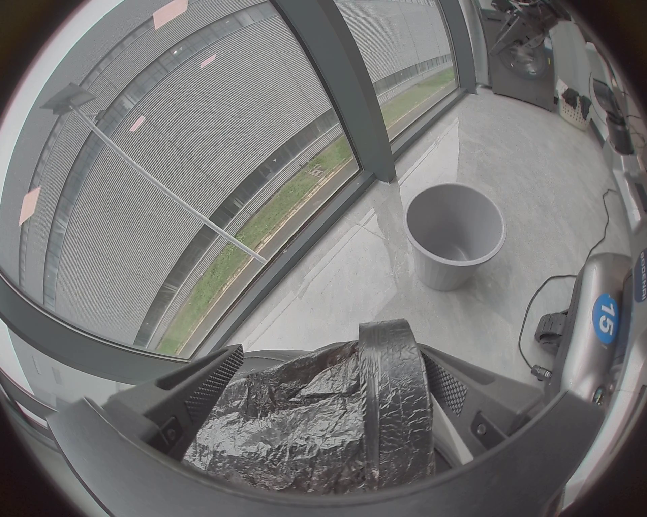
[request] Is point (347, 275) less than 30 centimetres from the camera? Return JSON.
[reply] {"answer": false}
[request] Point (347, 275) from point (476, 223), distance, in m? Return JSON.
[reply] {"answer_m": 0.445}
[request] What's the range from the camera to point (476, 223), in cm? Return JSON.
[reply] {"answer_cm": 36.4}
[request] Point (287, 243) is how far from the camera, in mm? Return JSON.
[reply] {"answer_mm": 783}
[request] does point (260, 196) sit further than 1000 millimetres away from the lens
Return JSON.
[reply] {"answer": false}
